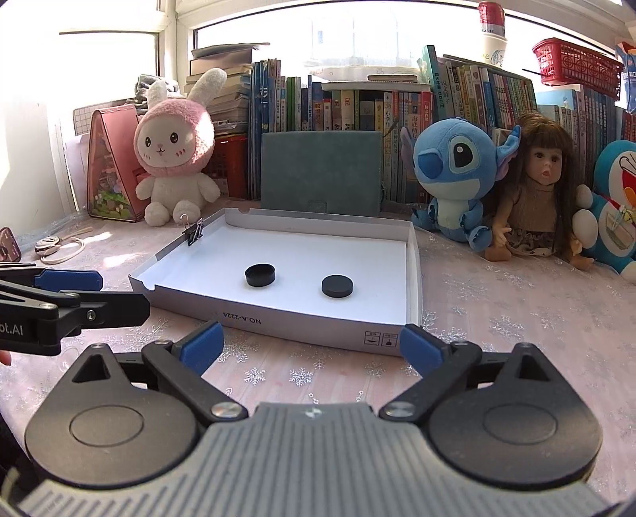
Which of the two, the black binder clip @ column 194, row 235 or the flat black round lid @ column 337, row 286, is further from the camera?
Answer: The black binder clip, by depth.
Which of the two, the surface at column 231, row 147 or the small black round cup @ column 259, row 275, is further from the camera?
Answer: The surface at column 231, row 147, by depth.
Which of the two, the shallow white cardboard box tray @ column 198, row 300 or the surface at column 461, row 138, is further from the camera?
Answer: The surface at column 461, row 138, by depth.
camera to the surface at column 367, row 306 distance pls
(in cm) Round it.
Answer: 29 centimeters or so.
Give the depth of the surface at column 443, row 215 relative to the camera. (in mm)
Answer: It's 421 millimeters away.
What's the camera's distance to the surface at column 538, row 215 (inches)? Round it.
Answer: Approximately 14 inches.
